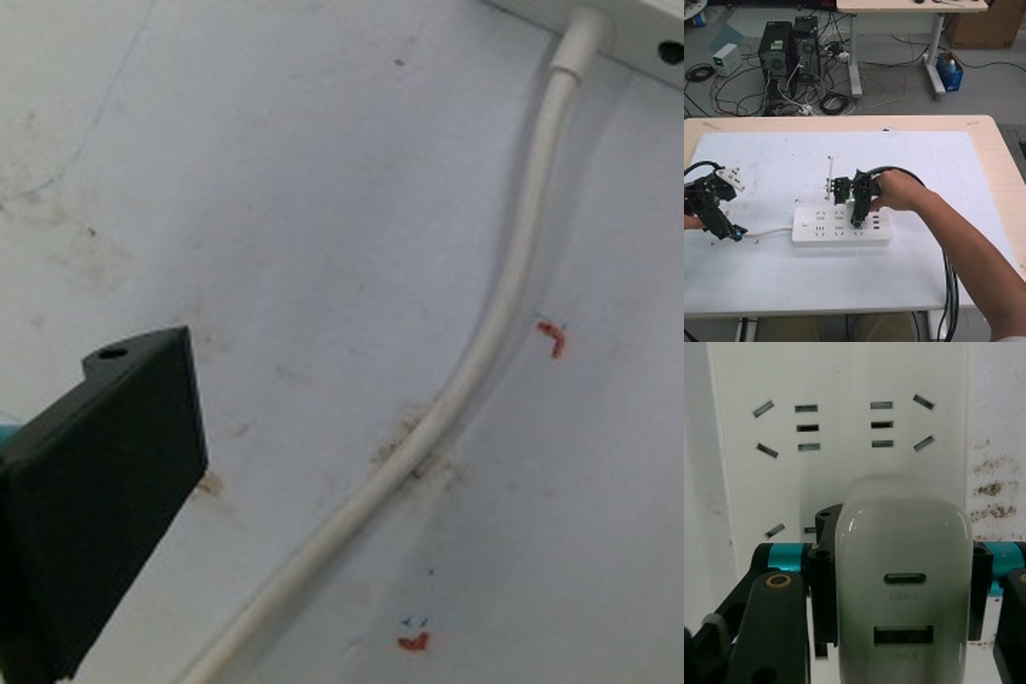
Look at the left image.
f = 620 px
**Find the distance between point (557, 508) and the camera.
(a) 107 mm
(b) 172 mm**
b

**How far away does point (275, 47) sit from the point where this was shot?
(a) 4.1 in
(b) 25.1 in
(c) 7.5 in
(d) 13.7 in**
c

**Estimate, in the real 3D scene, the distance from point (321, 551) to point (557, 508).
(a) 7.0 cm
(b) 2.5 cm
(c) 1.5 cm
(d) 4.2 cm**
a

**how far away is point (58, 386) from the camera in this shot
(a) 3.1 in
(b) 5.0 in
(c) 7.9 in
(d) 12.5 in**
c

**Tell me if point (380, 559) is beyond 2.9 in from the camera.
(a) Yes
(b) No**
a

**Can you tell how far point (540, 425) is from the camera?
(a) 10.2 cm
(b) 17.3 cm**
b

